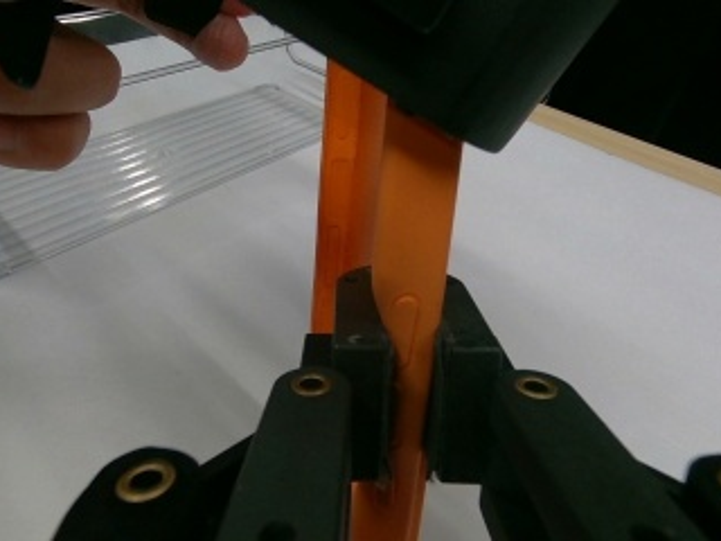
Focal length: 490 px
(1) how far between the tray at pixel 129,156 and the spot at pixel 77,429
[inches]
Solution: It comes to 7.4 inches.
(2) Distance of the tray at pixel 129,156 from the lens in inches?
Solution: I'd say 11.9 inches.
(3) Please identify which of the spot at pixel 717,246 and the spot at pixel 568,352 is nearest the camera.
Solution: the spot at pixel 568,352
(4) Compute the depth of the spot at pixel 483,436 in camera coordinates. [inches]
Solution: It's roughly 3.0 inches from the lens.
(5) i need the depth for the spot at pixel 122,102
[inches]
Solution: Roughly 14.0 inches from the viewpoint.
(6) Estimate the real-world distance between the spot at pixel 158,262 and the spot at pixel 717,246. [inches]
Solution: Close to 12.1 inches.
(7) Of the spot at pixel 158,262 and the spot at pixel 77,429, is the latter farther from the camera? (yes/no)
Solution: No
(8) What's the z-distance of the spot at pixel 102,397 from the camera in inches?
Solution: It's 7.1 inches away.
